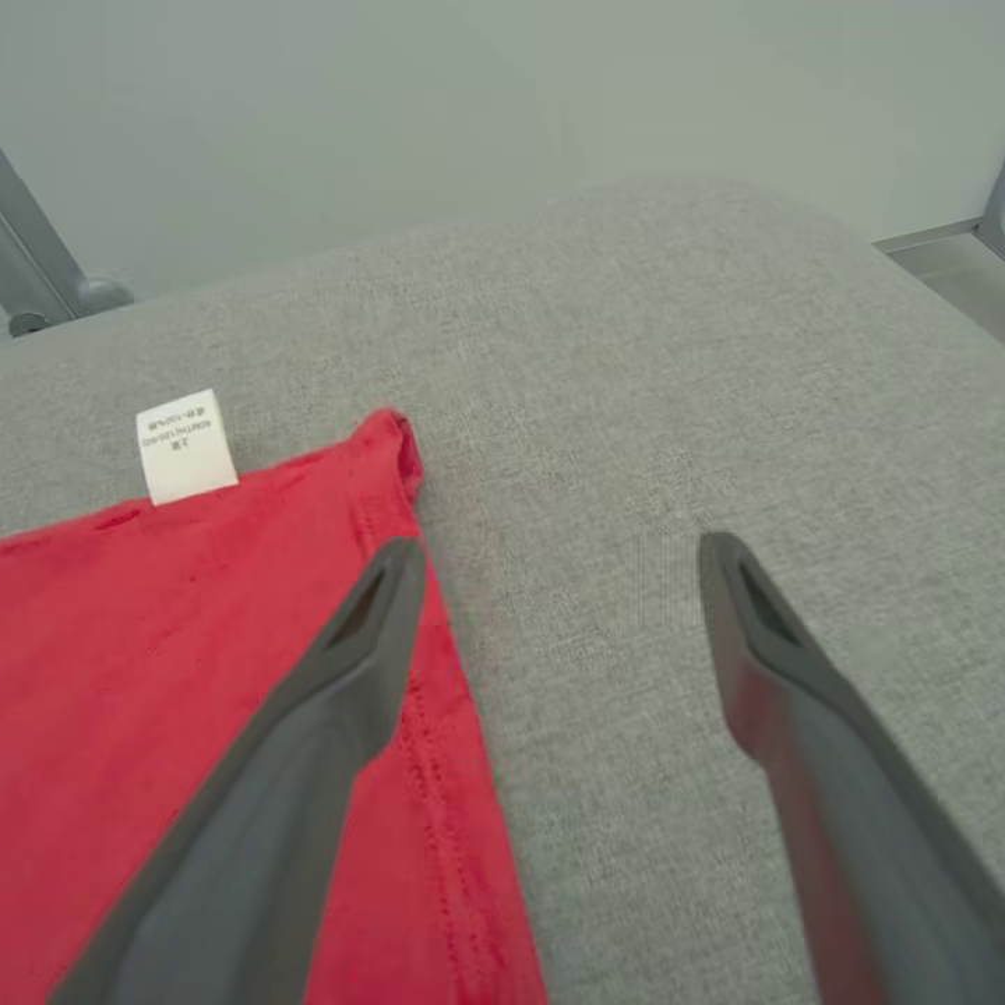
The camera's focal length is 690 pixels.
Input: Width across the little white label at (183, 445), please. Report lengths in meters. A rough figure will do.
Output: Roughly 0.03 m.
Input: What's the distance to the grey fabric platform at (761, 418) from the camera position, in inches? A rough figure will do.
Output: I'd say 9 in.
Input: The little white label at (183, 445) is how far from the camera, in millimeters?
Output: About 215 mm.
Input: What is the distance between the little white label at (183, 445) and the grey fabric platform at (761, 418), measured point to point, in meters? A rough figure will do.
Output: Around 0.19 m, point to point.
